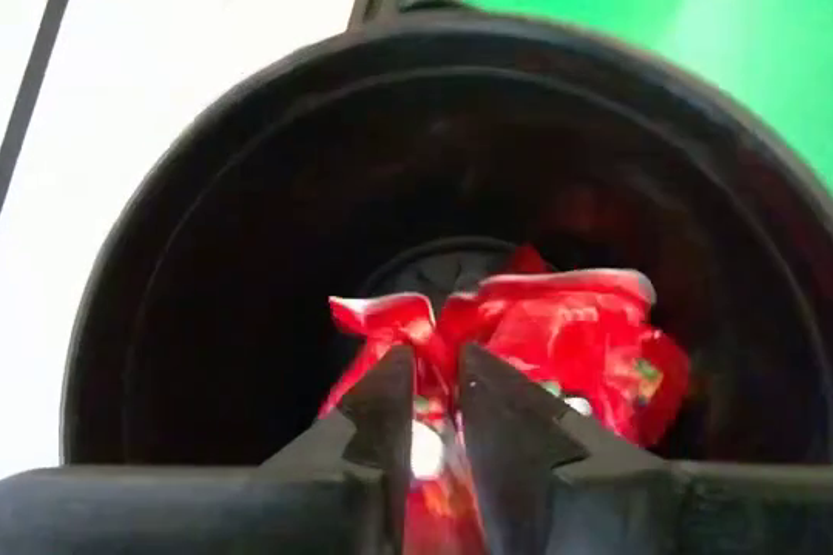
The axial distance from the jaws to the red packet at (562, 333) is 12 millimeters.
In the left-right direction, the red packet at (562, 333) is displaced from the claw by 30 millimeters right.
